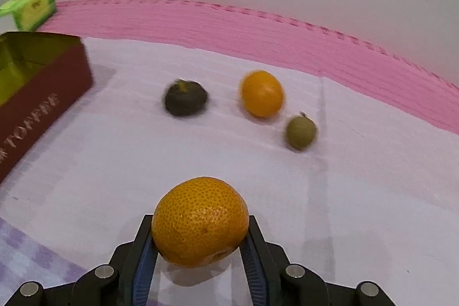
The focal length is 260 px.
Q1. Of the dark fruit at (185, 98) or the small green fruit at (301, 130), which would a right-moving sweep hit last?
A1. The small green fruit.

Q2. The small green fruit at (301, 130) should sit in the middle of the final image. Adding canvas is not allowed, only trimming: which side, left or right?
A2. Left.

